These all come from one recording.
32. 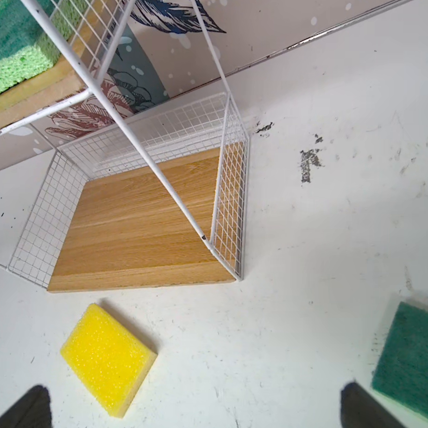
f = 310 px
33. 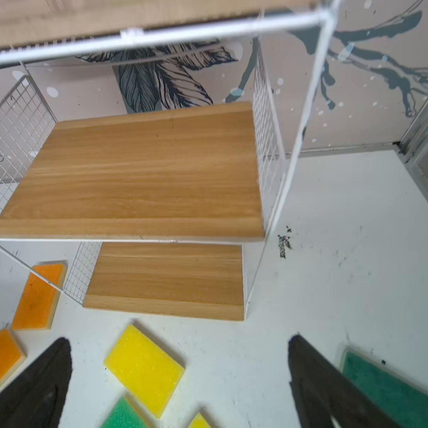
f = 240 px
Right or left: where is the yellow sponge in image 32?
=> left
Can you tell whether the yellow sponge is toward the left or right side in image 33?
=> left
